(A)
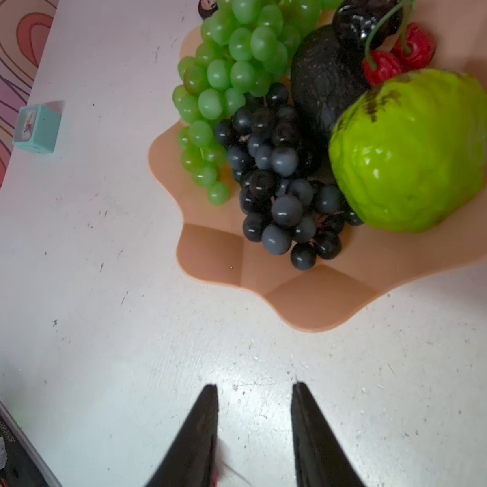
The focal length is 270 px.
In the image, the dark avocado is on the right.
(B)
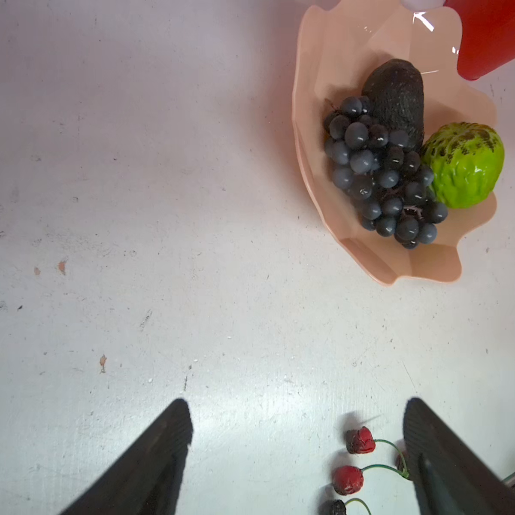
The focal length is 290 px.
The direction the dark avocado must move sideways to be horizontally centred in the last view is left.
